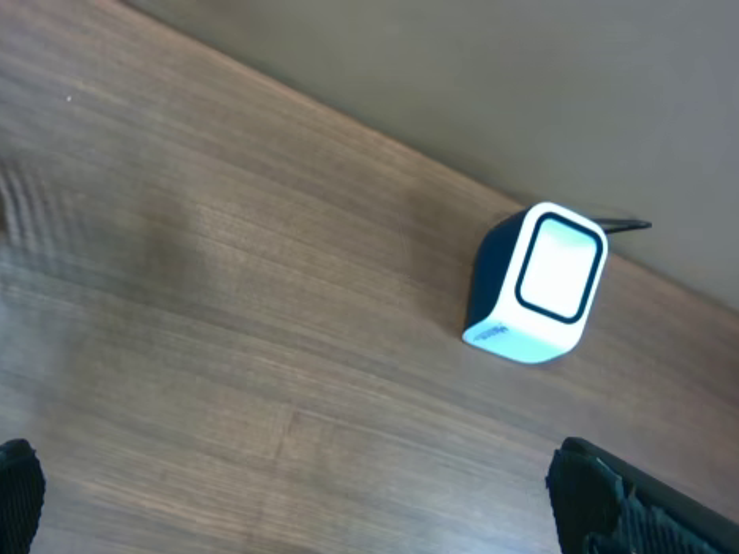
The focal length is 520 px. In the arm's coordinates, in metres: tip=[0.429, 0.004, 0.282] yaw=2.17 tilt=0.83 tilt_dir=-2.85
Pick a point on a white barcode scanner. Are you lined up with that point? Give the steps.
White barcode scanner: at (541, 255)
Going straight down, the gripper lands at: (164, 458)
Error right in the picture ≈ 0.284 m
Error up in the picture ≈ 0.164 m
Picture right, in the arm's axes = (cos(yaw), sin(yaw)) = (cos(2.17), sin(2.17)) = (-0.564, 0.826)
Picture up, in the arm's axes = (-sin(yaw), cos(yaw)) = (-0.826, -0.564)
Move = error right × picture right + error up × picture up = 0.284 × (-0.564, 0.826) + 0.164 × (-0.826, -0.564) = (-0.296, 0.142) m
Goal = tip + move = (0.429, 0.004) + (-0.296, 0.142) = (0.133, 0.146) m
Length of the move = √((-0.296)² + 0.142²) = 0.328 m
Lined up (within 0.02 m)? 0.328 ≥ 0.02, so no
